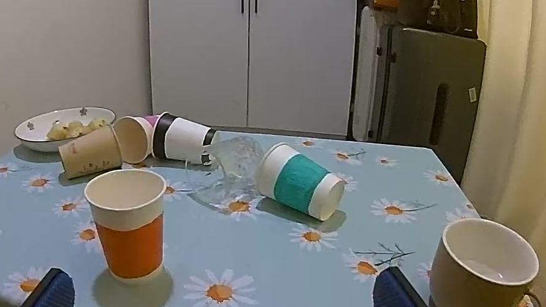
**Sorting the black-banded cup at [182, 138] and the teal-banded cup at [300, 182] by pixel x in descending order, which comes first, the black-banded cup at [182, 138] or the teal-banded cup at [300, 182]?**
the teal-banded cup

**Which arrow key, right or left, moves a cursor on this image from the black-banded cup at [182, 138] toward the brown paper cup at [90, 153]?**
left

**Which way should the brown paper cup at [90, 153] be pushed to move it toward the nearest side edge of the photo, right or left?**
left

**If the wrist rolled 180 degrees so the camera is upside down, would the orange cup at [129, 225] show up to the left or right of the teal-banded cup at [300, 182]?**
right

